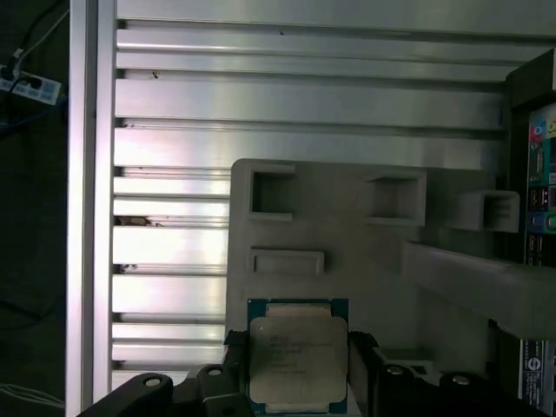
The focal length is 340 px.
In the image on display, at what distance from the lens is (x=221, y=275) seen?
0.922 ft

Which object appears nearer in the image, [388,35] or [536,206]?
[536,206]

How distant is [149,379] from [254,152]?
205mm

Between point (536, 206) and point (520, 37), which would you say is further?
point (520, 37)

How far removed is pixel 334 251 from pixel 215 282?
10.0 centimetres

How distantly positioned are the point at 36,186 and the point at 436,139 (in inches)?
47.12

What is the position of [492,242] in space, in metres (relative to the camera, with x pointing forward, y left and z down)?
(0.282, -0.178, 0.025)

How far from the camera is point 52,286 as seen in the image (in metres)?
1.09

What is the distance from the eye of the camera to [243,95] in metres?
0.28

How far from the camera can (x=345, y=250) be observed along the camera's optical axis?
27.7 centimetres

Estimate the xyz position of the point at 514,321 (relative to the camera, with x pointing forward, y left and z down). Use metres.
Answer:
(0.146, -0.102, 0.047)

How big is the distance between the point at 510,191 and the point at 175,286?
0.867 ft

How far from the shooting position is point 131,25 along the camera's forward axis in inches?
10.89

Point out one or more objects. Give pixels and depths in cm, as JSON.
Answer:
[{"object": "grey tray", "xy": [348, 244], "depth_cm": 27.7}]

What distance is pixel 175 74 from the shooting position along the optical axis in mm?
279

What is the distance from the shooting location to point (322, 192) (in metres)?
0.28

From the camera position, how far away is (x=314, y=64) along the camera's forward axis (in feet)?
0.92
